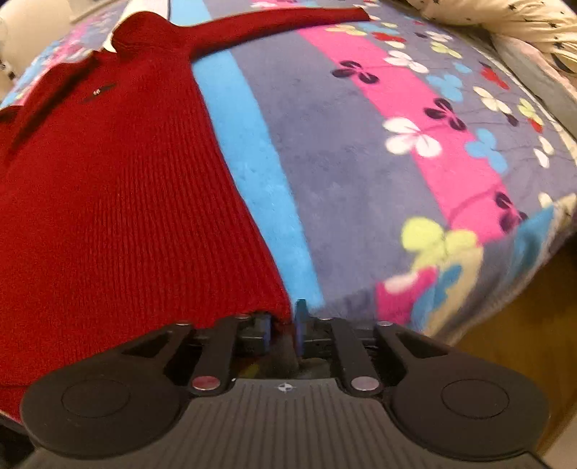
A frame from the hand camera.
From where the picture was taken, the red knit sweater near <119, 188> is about 19.3 centimetres away.
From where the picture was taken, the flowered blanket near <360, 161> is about 23.0 centimetres away.
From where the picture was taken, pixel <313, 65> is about 30.1 centimetres away.
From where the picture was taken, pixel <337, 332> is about 8.5 centimetres away.
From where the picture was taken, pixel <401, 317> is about 20.0 centimetres away.
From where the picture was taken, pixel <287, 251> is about 20.0 centimetres away.
